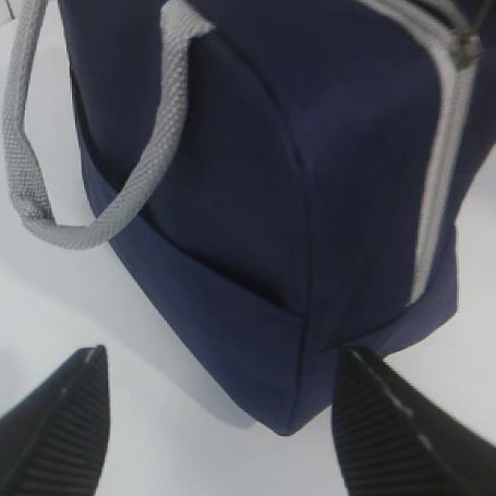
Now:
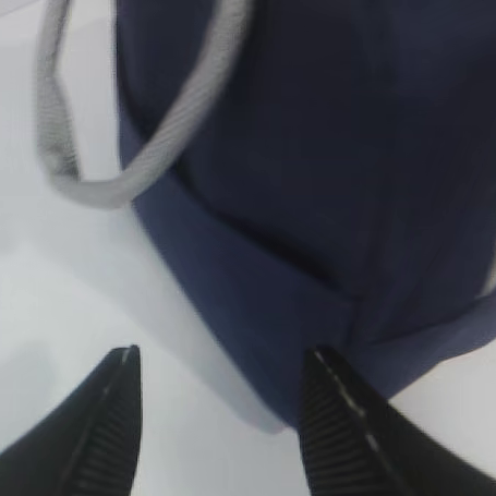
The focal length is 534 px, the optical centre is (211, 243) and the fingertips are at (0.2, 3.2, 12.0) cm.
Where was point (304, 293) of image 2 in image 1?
[260, 316]
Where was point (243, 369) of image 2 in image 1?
[213, 374]
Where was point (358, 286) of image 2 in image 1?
[303, 310]
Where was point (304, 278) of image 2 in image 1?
[259, 304]
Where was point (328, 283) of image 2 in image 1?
[279, 304]
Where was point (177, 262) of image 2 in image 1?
[147, 284]
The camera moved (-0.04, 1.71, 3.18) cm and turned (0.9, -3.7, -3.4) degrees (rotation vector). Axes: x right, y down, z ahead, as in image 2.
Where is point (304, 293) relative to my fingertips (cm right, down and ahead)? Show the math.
Same point in image 1: (260, 316)
Lens distortion: small
With the camera's turn undone = (260, 316) rotated by (-0.9, 3.7, 3.4) degrees = (290, 329)
Shift in y = 329 - 293 = 36 px
Pixels from centre = 329 - 243 = 86 px
Depth = (focal length * move down - pixels from centre * move ahead) / shift = (534 * 1.71 - 86 * 3.18) / 36 = (913.14 - 273.48) / 36 = 639.66 / 36 = 17.8 cm
Right of the camera = (x - centre x) * depth / focal length = (304 - 211) * 17.8 / 534 = 3.1 cm
Down from the camera = (y - centre y) * depth / focal length = (293 - 243) * 17.8 / 534 = 1.7 cm
From the fingertips = (right, down, depth) - fingertips = (3.1, 1.7, 17.8) - (0.2, 3.2, 12.0) = (2.9, -1.5, 5.8) cm
Would the fingertips close on that exact spot? no
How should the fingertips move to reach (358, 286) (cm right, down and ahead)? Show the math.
Same point in image 1: (303, 310)
Lens distortion: small
With the camera's turn undone = (303, 310) rotated by (-0.9, 3.7, 3.4) degrees = (335, 326)
Shift in y = 326 - 286 = 40 px
Pixels from centre = 326 - 243 = 83 px
Depth = (focal length * move down - pixels from centre * move ahead) / shift = (534 * 1.71 - 83 * 3.18) / 40 = (913.14 - 263.94) / 40 = 649.2 / 40 = 16.2 cm
Right of the camera = (x - centre x) * depth / focal length = (358 - 211) * 16.2 / 534 = 4.5 cm
Down from the camera = (y - centre y) * depth / focal length = (286 - 243) * 16.2 / 534 = 1.3 cm
From the fingertips = (right, down, depth) - fingertips = (4.5, 1.3, 16.2) - (0.2, 3.2, 12.0) = (4.3, -1.9, 4.2) cm
Would the fingertips close on that exact spot? no
